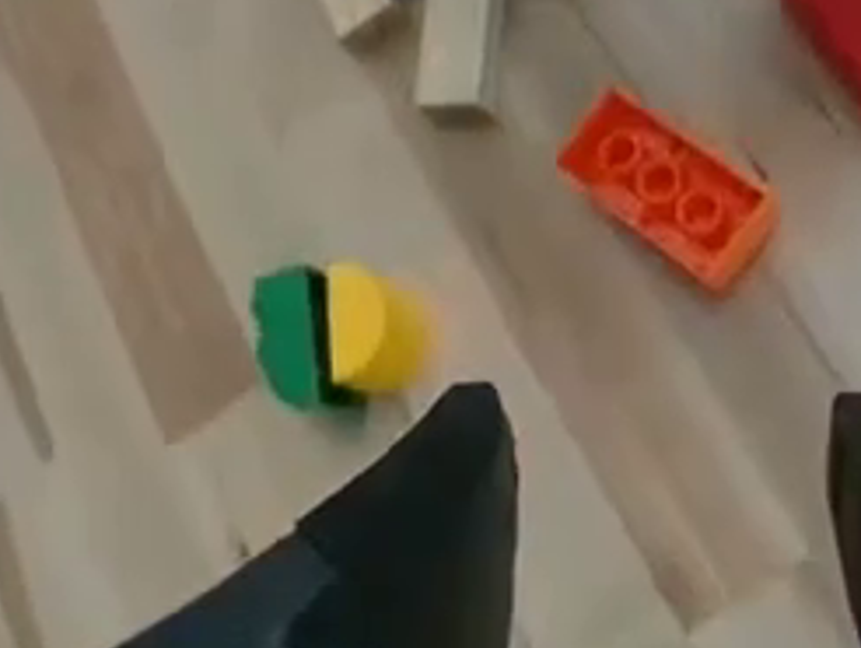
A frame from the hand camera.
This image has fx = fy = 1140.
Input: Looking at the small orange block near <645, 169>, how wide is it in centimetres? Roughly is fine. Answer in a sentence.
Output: Width-wise, the small orange block near <645, 169> comes in at 3 cm.
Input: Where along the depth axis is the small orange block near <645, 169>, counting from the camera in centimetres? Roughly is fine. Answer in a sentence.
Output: The picture puts the small orange block near <645, 169> at a depth of 35 cm.
